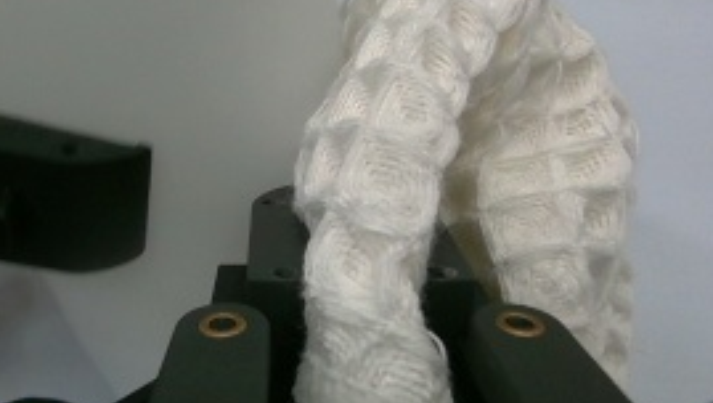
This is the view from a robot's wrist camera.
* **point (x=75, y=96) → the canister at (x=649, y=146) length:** not in this picture
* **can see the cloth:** yes
